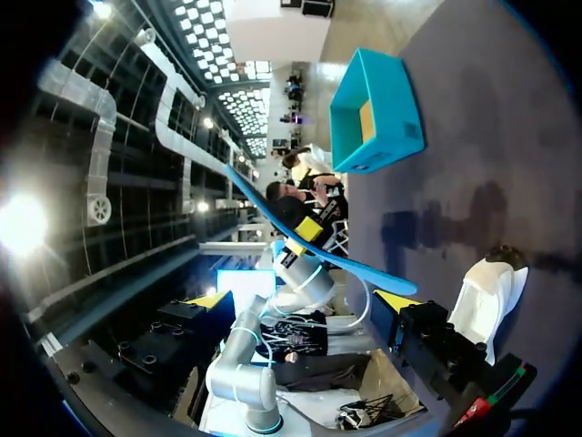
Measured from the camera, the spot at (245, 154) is 25.6 ft away.
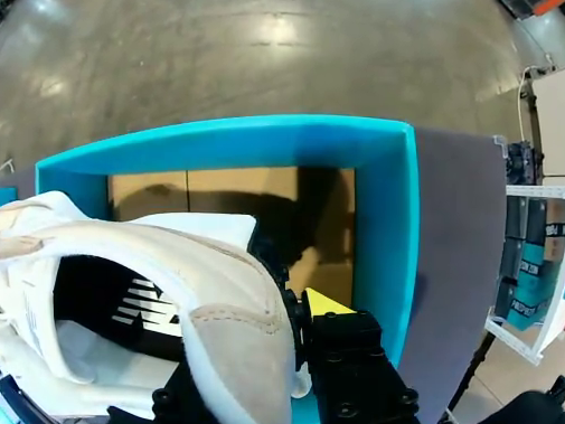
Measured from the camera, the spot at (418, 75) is 3.3 ft away.
